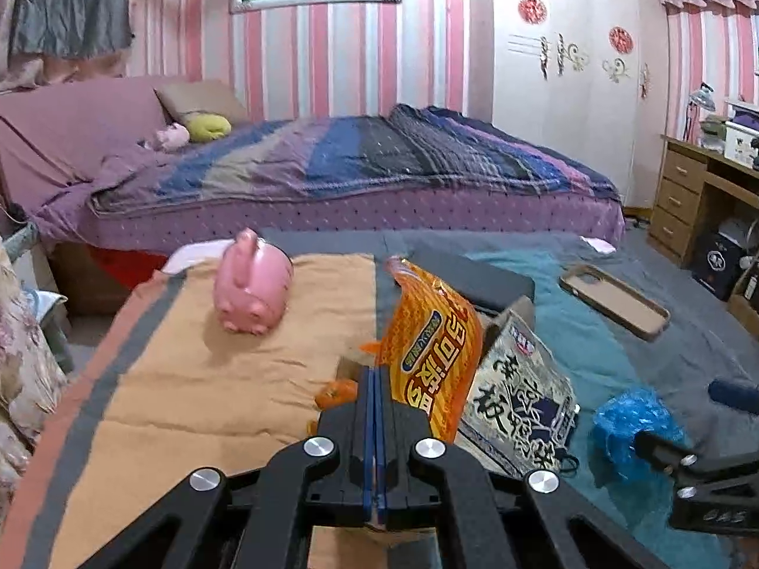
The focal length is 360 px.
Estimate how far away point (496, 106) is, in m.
2.000
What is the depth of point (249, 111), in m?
2.535
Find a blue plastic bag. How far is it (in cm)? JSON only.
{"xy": [637, 411], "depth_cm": 19.3}
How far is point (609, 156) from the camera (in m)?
2.107
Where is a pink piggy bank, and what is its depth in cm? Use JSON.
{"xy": [254, 276], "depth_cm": 31.4}
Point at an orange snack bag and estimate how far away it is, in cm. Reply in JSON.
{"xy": [429, 347], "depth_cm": 14.7}
